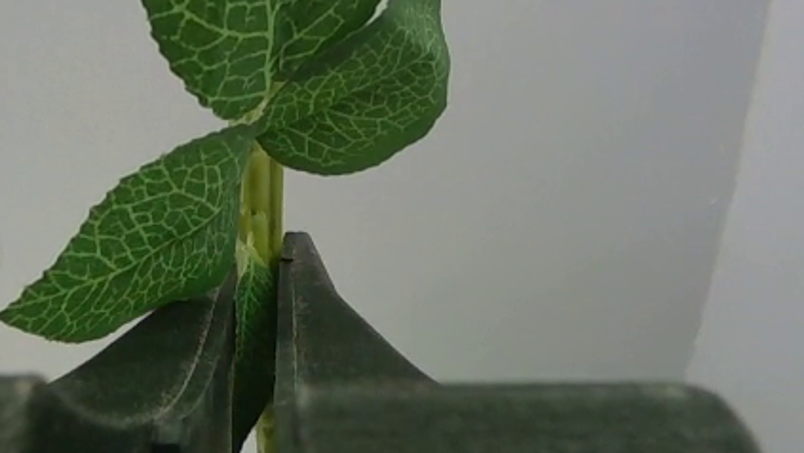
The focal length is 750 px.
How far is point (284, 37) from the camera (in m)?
0.095
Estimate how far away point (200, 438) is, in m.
0.068
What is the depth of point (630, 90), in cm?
52.1
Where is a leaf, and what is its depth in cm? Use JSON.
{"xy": [151, 246], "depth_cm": 9.4}
